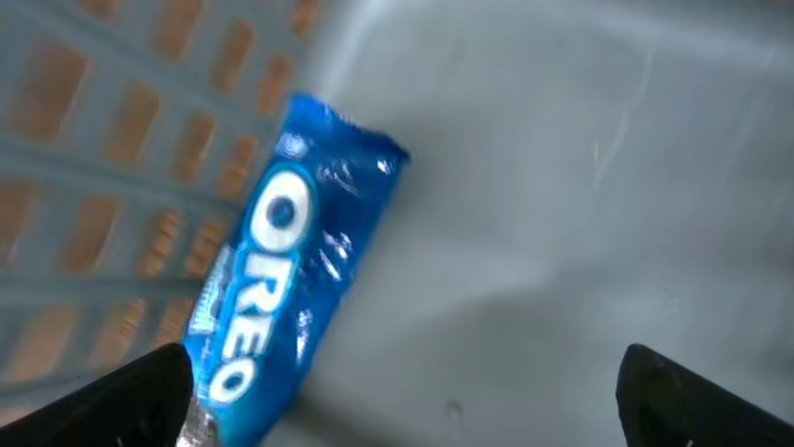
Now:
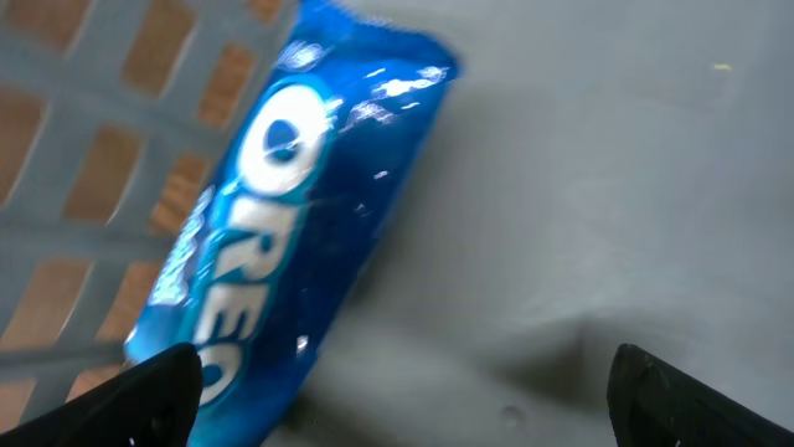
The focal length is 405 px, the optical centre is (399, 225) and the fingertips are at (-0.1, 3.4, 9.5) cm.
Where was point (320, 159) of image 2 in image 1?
[310, 224]
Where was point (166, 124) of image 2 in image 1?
[195, 202]
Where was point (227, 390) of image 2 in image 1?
[248, 392]
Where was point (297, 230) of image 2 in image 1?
[293, 275]
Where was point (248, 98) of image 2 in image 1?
[254, 174]
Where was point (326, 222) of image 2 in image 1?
[315, 269]
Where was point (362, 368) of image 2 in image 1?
[344, 375]
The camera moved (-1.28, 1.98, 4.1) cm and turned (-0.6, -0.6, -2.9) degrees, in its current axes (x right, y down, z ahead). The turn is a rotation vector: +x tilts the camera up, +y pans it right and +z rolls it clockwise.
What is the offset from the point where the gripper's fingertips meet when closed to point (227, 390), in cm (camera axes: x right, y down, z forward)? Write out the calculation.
In image 1: (248, 392)
Lens distortion: too large to triangulate
Depth ≈ 11.3 cm
Right of the camera = (x - centre x) × depth / focal length = (227 - 399) × 11.3 / 405 = -4.8 cm
Down from the camera = (y - centre y) × depth / focal length = (390 - 225) × 11.3 / 405 = 4.6 cm
From the fingertips = (right, down, depth) - fingertips = (-4.8, 4.6, 11.3) - (-0.1, 3.4, 9.5) = (-4.7, 1.2, 1.8) cm
Between the fingers? no
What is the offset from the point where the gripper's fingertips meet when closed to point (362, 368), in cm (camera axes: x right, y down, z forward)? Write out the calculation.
In image 1: (344, 375)
Lens distortion: small
With the camera's turn undone = (344, 375) rotated by (0.6, 0.6, 2.9) degrees = (341, 367)
Shift in x = 341 - 362 = -21 px
Pixels from centre = 341 - 399 = -58 px
Depth = (focal length × move right - pixels from centre × move ahead) / shift = (405 × (-1.28) - (-58) × 4.1) / (-21) = (-518.4 - (-237.8)) / (-21) = -280.6 / (-21) = 13.4 cm
Right of the camera = (x - centre x) × depth / focal length = (362 - 399) × 13.4 / 405 = -1.2 cm
Down from the camera = (y - centre y) × depth / focal length = (368 - 225) × 13.4 / 405 = 4.7 cm
From the fingertips = (right, down, depth) - fingertips = (-1.2, 4.7, 13.4) - (-0.1, 3.4, 9.5) = (-1.1, 1.3, 3.9) cm
Between the fingers? no
